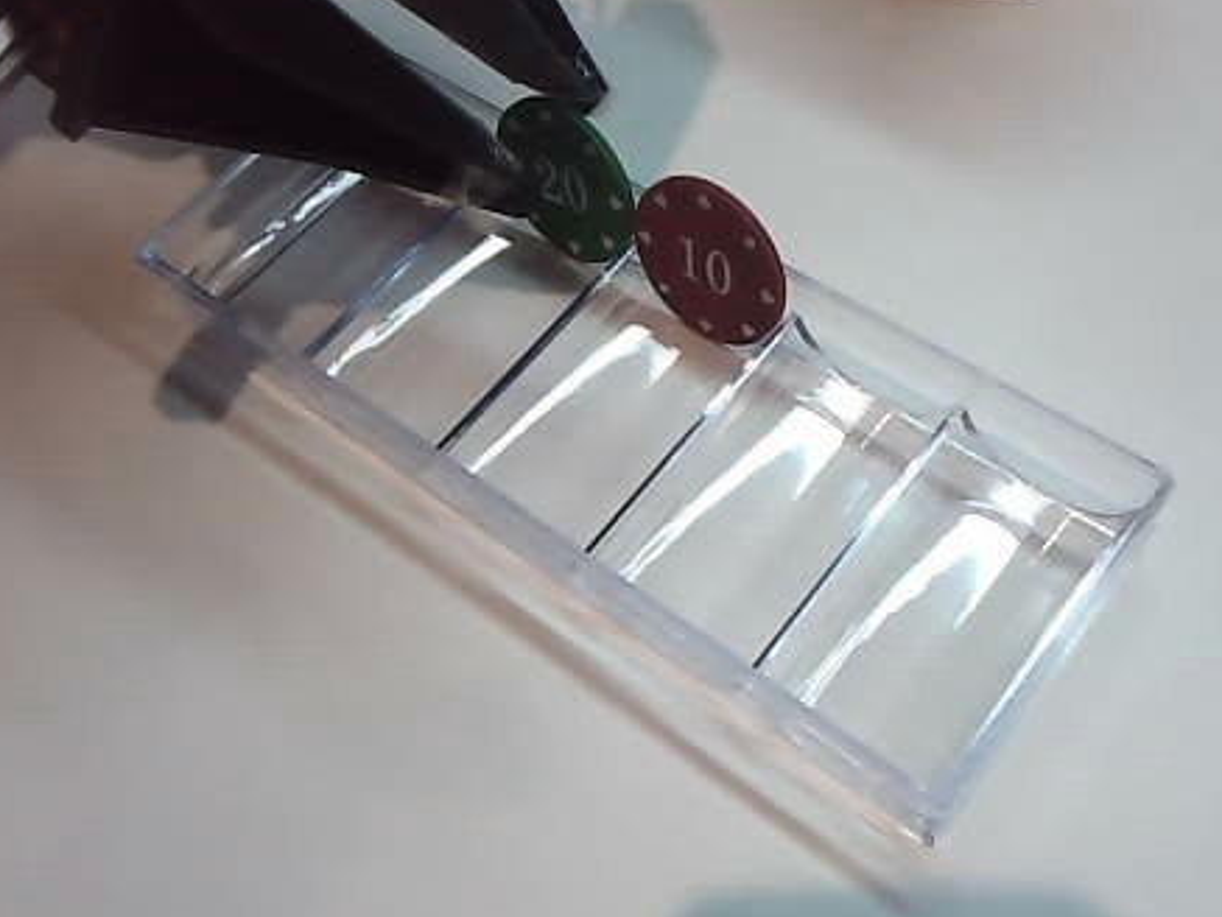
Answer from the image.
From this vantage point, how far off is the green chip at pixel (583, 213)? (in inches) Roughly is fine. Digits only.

11

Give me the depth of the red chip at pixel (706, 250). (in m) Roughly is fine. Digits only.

0.26

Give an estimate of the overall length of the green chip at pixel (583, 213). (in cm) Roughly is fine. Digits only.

4

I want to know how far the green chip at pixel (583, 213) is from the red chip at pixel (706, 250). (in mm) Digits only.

34

